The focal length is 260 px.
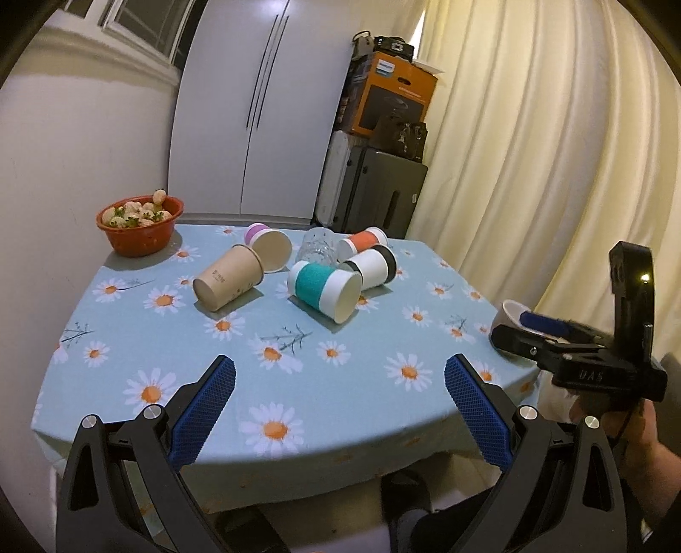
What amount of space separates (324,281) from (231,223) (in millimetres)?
1497

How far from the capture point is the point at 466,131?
3.472 feet

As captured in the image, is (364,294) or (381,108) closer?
(364,294)

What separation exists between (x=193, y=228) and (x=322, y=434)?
49.8 cm

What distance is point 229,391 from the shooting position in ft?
0.340

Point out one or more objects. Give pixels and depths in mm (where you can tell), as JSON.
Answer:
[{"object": "daisy tablecloth", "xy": [298, 362], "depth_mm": 294}, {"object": "clear glass", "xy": [315, 246]}, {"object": "white fridge", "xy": [260, 106], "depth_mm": 1243}, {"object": "beige mug", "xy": [510, 314]}]

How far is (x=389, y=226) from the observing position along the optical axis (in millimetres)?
1415

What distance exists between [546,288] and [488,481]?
2.292 feet

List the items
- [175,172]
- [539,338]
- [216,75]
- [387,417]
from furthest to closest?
[175,172] → [216,75] → [387,417] → [539,338]

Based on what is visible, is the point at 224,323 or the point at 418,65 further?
the point at 418,65

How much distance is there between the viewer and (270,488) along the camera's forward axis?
24.3 cm

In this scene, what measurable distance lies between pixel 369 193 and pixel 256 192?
74.8 centimetres

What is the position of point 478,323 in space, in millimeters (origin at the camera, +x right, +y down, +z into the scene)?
(265, 76, 459)

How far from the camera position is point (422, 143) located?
1.251m

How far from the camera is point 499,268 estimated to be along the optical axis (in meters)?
0.967

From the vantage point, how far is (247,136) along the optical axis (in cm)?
132.9

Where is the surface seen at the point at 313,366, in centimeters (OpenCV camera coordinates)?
(-3.3, 9.5, 29.5)

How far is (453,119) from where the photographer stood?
1.085m
